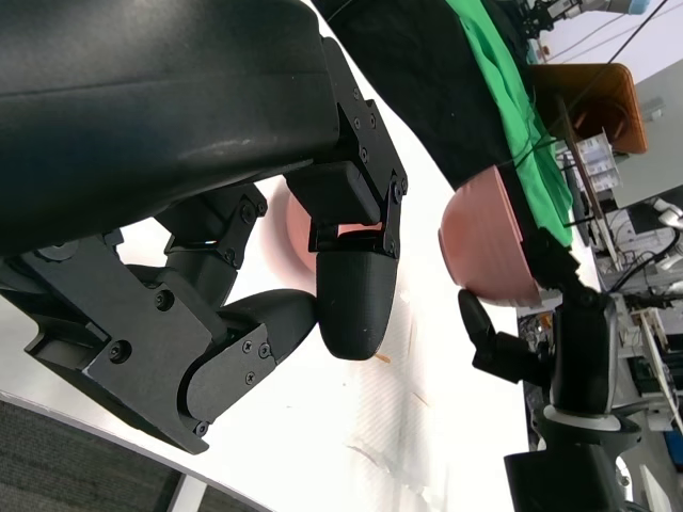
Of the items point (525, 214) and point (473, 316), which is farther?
point (525, 214)

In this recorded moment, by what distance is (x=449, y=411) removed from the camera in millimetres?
482

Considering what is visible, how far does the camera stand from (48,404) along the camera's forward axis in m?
0.186

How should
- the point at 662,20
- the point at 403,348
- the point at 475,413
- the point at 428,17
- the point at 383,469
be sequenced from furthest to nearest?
the point at 662,20 → the point at 428,17 → the point at 475,413 → the point at 403,348 → the point at 383,469

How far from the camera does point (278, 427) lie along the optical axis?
0.283 meters

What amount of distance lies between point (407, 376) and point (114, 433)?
287 millimetres

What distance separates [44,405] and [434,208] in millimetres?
525

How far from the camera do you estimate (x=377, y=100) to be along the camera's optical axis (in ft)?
1.898

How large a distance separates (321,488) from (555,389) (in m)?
0.184

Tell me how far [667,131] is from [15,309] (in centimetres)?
169.1

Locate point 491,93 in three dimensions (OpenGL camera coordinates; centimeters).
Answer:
(28.6, 32.3, -83.4)

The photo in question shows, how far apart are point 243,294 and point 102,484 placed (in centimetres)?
60.4

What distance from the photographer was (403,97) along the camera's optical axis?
32.84 inches

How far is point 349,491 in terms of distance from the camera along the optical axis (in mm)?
319

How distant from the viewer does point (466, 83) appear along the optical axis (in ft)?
2.692

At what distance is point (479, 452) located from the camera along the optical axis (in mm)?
512

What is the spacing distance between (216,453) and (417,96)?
0.762 metres

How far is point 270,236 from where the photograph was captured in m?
0.330

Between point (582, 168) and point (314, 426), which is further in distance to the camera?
point (582, 168)

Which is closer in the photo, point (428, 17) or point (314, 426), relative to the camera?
point (314, 426)

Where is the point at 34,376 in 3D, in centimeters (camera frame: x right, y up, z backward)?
(-13.8, -5.3, -18.5)

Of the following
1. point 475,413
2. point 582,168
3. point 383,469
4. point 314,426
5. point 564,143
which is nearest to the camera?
point 314,426

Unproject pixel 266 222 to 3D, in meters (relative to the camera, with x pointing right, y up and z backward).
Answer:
(-0.063, 0.026, -0.331)
